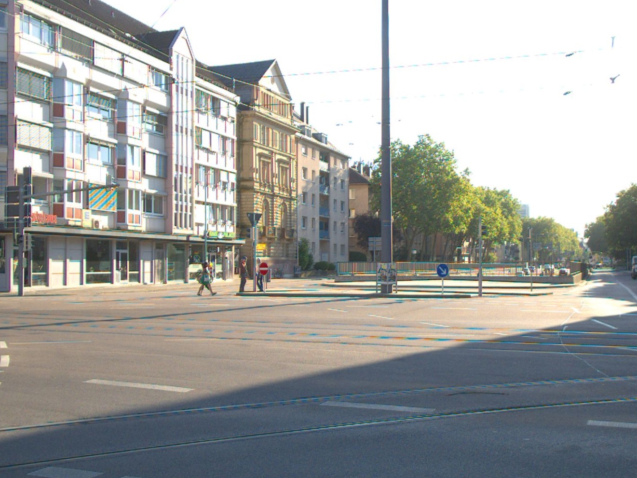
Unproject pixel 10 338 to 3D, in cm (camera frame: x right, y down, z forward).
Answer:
(-627, 193, 1593)

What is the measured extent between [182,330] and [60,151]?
114 feet

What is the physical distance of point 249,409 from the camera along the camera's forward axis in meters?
8.13

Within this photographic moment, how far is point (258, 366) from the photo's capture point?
11.2m

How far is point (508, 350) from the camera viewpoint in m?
13.6

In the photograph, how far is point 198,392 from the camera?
9.12 meters

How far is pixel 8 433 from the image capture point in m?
7.07

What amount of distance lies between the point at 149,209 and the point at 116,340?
47610 mm

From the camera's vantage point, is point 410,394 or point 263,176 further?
point 263,176

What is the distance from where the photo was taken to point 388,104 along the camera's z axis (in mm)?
34017

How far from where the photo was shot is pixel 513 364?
11.6 m

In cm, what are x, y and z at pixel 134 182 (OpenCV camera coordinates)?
(-1327, -388, 5647)

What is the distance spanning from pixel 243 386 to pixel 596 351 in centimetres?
699

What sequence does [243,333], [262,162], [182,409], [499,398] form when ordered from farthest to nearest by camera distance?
[262,162]
[243,333]
[499,398]
[182,409]

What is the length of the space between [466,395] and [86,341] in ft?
29.1

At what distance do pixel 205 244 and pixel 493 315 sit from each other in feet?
143

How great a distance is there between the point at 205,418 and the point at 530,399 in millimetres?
3640

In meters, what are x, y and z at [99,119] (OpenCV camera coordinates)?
(-15.01, -7.79, 53.67)

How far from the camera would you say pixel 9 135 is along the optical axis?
1769 inches

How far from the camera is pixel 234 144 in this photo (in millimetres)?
72677

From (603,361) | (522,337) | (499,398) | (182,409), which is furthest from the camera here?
(522,337)

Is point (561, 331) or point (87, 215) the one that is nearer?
point (561, 331)

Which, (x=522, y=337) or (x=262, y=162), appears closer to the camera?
(x=522, y=337)
